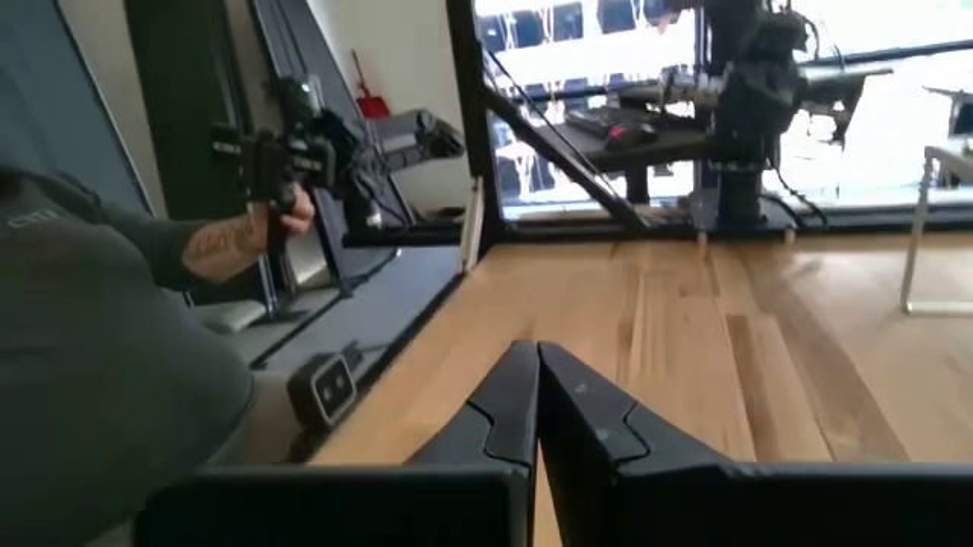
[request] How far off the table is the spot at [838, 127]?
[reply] Its height is 161 mm.
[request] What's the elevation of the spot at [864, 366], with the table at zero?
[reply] It's 0 mm up.
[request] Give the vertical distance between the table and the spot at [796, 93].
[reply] It's 199 mm up.
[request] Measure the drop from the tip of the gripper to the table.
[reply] I'd estimate 199 mm.
